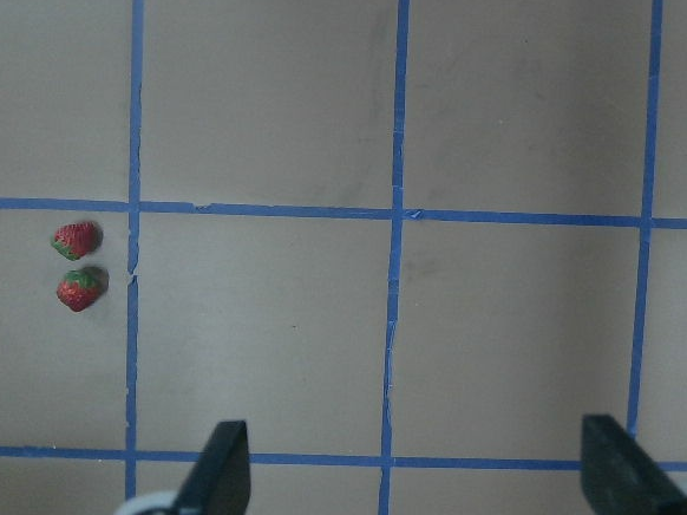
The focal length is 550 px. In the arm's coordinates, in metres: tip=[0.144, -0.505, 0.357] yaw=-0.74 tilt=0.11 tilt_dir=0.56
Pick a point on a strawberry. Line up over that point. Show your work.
Strawberry: at (73, 240)
Spot straight below the gripper: (376, 297)
Error right in the picture ≈ -0.265 m
Error up in the picture ≈ 0.060 m
Picture right, in the arm's axes = (cos(yaw), sin(yaw)) = (cos(-0.74), sin(-0.74)) = (0.738, -0.674)
Picture up, in the arm's axes = (-sin(yaw), cos(yaw)) = (0.674, 0.738)
Move = error right × picture right + error up × picture up = -0.265 × (0.738, -0.674) + 0.060 × (0.674, 0.738) = (-0.155, 0.223) m
Goal = tip + move = (0.144, -0.505) + (-0.155, 0.223) = (-0.011, -0.282) m
Length of the move = √((-0.155)² + 0.223²) = 0.272 m
Lined up before moving (within 0.02 m)? 0.272 ≥ 0.02, so no
